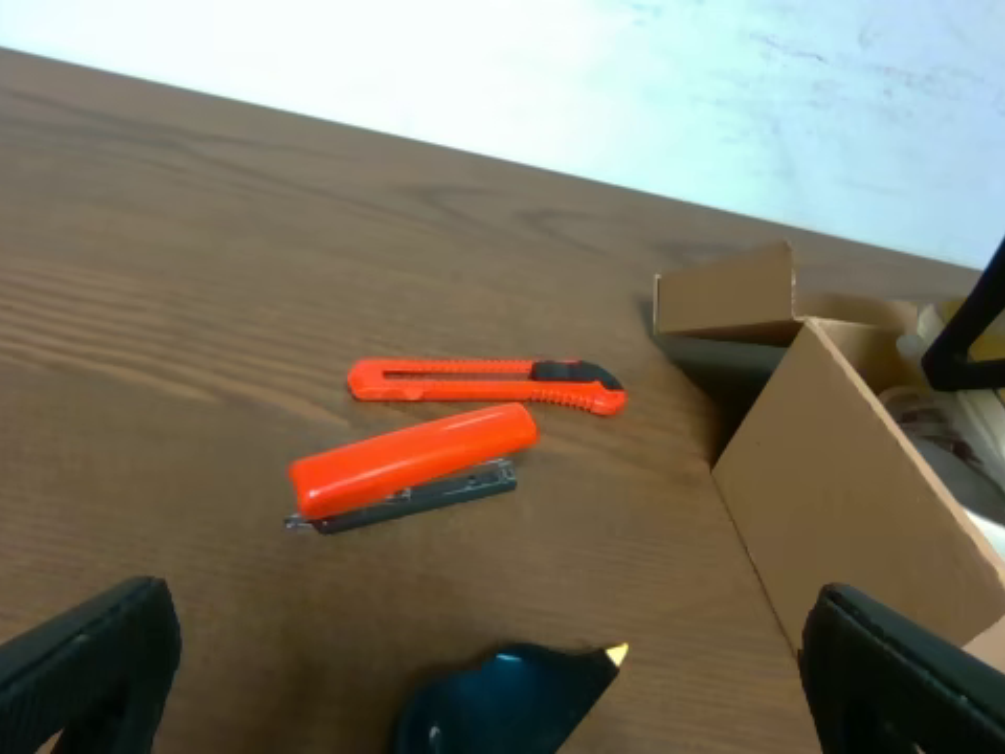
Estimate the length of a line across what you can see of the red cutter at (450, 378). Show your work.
True size ≈ 14.5 cm
Edge pixels: (350, 373), (622, 389)
Apparent size = √((622 - 350)² + (389 - 373)²) = 272 px
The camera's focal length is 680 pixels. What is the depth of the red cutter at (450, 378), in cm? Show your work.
Depth = focal length × true size / apparent size = 680 × 14.5 / 272 = 36.2 cm
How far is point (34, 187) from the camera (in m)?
0.410
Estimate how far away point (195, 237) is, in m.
0.408
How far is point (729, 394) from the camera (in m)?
0.407
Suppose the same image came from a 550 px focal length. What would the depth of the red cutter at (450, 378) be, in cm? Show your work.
Depth = focal length × true size / apparent size = 550 × 14.5 / 272 = 29.3 cm
